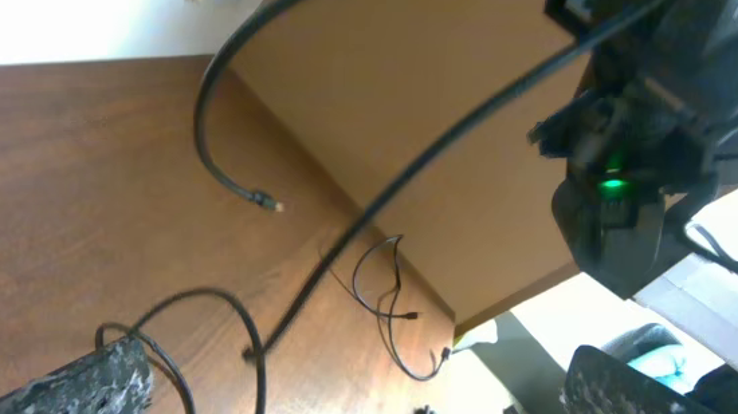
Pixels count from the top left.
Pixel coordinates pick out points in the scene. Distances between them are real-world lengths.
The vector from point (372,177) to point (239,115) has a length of 31 cm.
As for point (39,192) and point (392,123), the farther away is point (392,123).
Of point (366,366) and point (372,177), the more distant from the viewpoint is point (372,177).
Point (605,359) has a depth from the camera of 8 cm.
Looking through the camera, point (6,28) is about 48 cm away.
